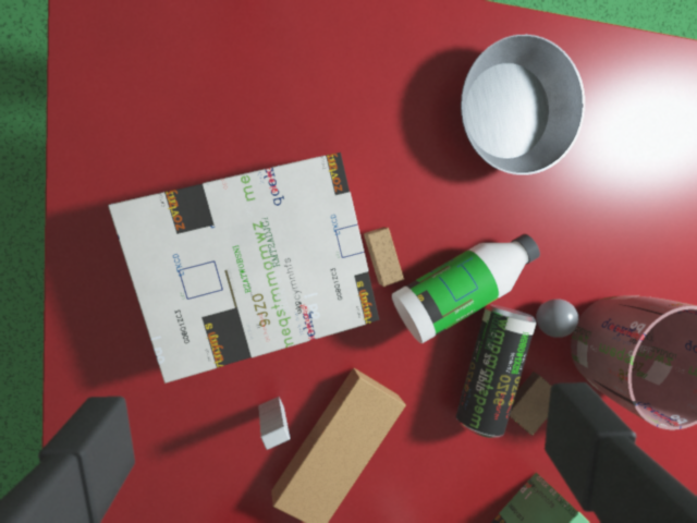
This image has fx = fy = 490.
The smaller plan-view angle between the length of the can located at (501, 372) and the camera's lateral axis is 76°.
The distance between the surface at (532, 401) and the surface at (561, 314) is 11.1 centimetres.
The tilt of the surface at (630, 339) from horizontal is 90°.
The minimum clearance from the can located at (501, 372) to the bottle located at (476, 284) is 1.0 centimetres.
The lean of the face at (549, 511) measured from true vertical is 0°.
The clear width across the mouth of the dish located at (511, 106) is 13.2 centimetres.
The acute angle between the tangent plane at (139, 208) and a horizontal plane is 0°.
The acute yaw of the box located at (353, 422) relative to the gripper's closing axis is 54°.
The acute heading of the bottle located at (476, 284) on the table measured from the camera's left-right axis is 28°.
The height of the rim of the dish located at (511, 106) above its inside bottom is 3.2 centimetres.
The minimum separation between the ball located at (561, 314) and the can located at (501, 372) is 1.3 centimetres.
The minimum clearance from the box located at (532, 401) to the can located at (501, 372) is 1.4 centimetres.
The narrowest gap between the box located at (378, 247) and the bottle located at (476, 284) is 0.7 centimetres.
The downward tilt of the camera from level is 76°.
